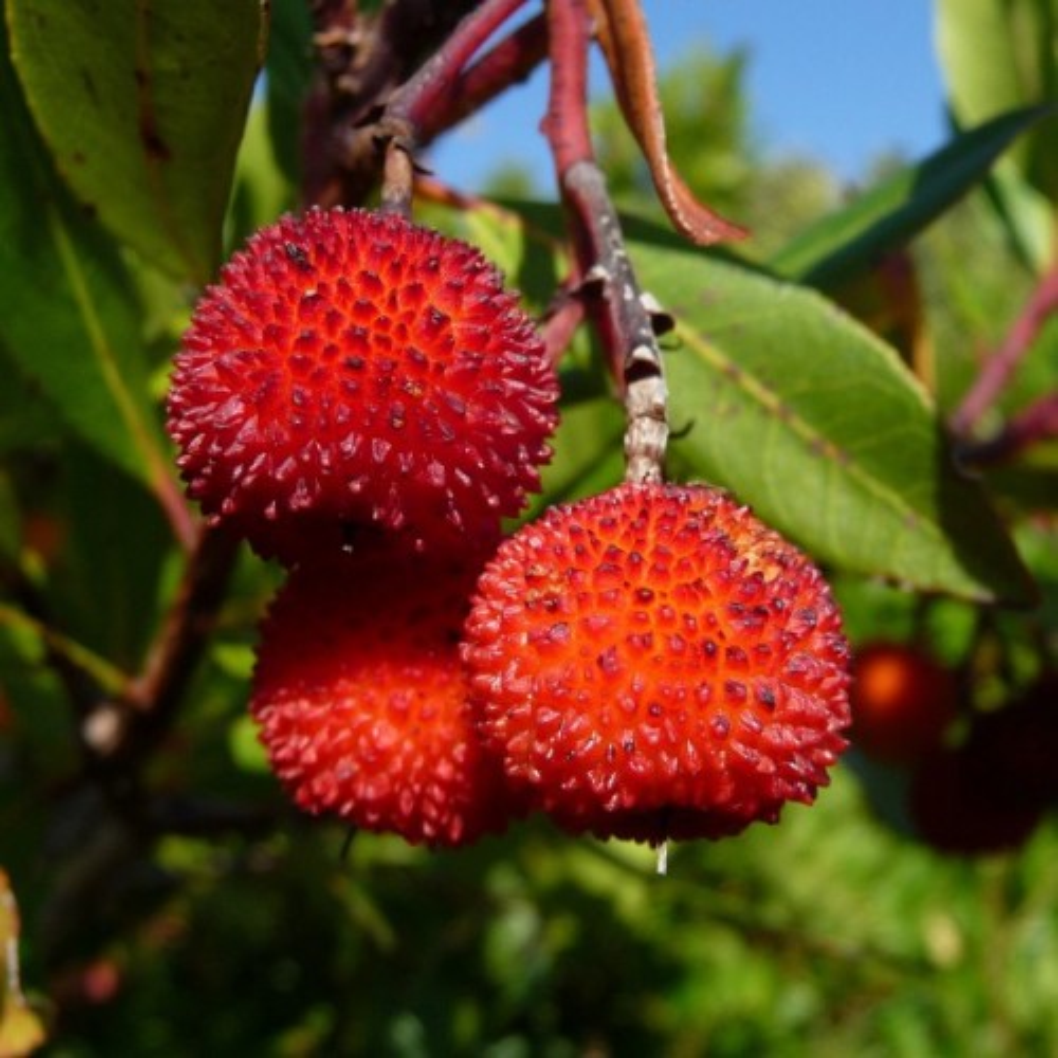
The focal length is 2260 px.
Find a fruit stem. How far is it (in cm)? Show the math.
Position in the image: (489, 77)
Endpoints: (420, 138), (546, 26)
Span in pixels = sqrt((546 - 420)^2 + (138 - 26)^2) = 169 px
Actual span ≈ 1.1 cm
Distance from the camera = focal length * actual span / span in pixels = 2260 * 1.1 / 169 = 14.7 cm
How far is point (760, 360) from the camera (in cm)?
15.3
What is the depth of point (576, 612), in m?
0.12
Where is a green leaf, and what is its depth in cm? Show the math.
Position in the image: (819, 432)
Endpoints: (633, 254), (1027, 602)
Span in pixels = sqrt((1027 - 633)^2 + (602 - 254)^2) = 526 px
Actual span ≈ 3.6 cm
Distance from the camera = focal length * actual span / span in pixels = 2260 * 3.6 / 526 = 15.5 cm
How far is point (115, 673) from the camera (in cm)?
19.1
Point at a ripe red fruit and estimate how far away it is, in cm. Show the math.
Position in the image: (360, 388)
Endpoints: (174, 379), (555, 396)
Span in pixels = sqrt((555 - 174)^2 + (396 - 379)^2) = 381 px
Actual span ≈ 2.1 cm
Distance from the camera = focal length * actual span / span in pixels = 2260 * 2.1 / 381 = 12.5 cm
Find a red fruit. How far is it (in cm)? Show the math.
Position in the image: (659, 663)
Endpoints: (477, 599), (845, 743)
Span in pixels = sqrt((845 - 477)^2 + (743 - 599)^2) = 395 px
Actual span ≈ 2.1 cm
Distance from the camera = focal length * actual span / span in pixels = 2260 * 2.1 / 395 = 12.0 cm
